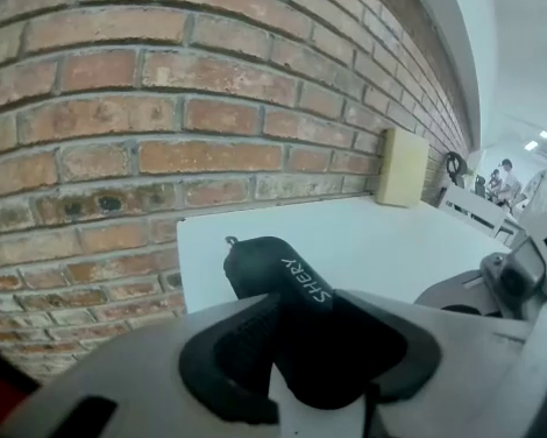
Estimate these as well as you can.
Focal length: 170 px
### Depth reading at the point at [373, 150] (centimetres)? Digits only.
42.5

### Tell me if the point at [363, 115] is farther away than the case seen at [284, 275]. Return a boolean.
true

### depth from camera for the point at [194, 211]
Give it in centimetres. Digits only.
28.6

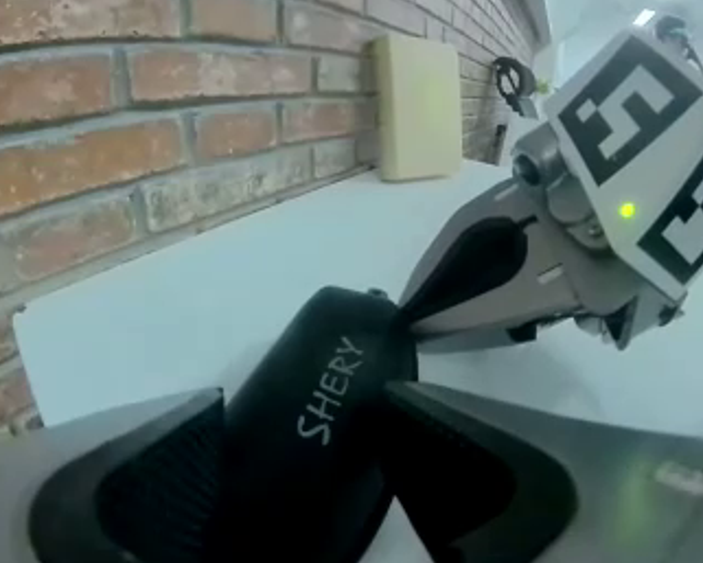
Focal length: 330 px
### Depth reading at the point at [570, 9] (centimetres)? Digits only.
157.5

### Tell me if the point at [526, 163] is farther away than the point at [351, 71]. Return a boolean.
false

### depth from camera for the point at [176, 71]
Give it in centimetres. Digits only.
22.1

